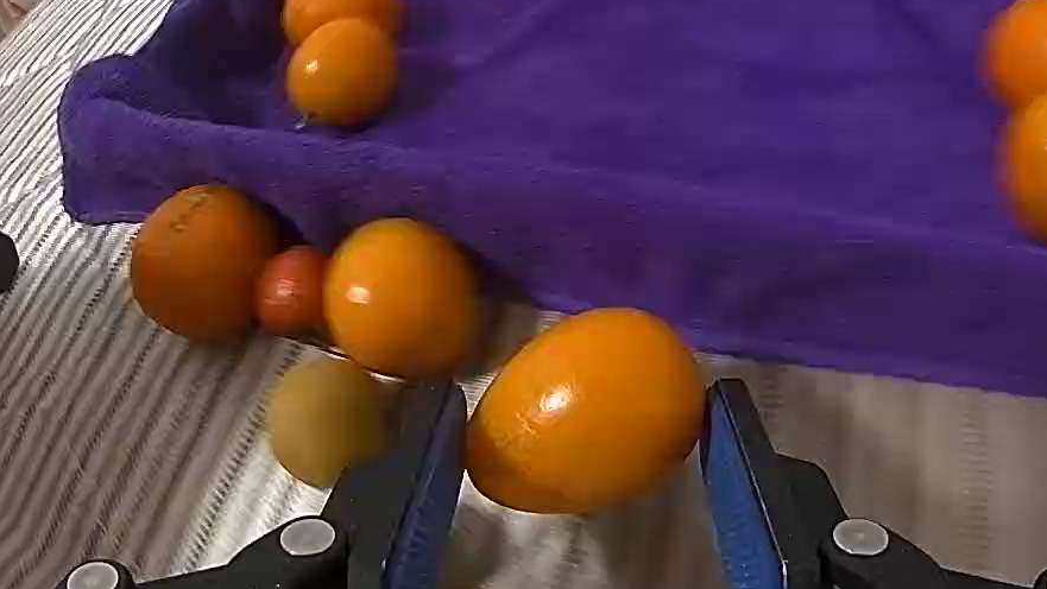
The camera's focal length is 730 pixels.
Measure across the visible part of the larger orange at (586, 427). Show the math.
Physical size: about 2.9 cm
Edge pixels: (540, 334), (623, 500)
Size in pixels = sqrt((623 - 540)^2 + (500 - 334)^2) = 186 px
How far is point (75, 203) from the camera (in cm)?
20.4
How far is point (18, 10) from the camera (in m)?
0.439
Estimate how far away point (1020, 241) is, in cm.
15.5
